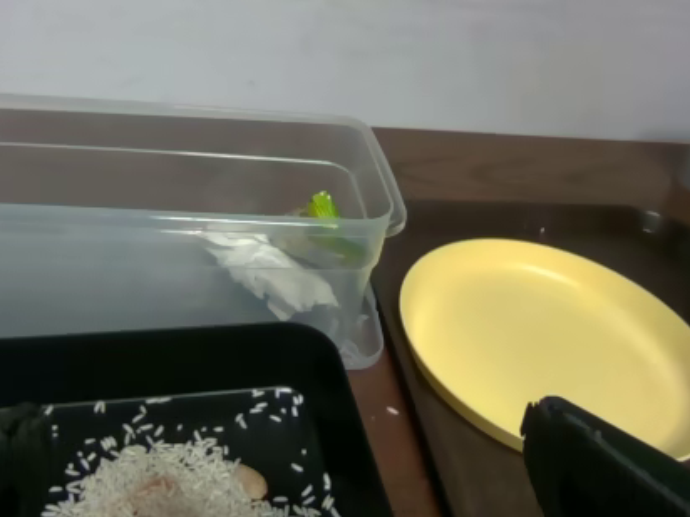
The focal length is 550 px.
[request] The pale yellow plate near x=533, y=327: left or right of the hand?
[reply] Right
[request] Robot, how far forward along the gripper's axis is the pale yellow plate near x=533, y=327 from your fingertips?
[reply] 21.9 cm
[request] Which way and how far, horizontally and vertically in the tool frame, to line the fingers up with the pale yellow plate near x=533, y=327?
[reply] 16.1 cm right, 13.5 cm down
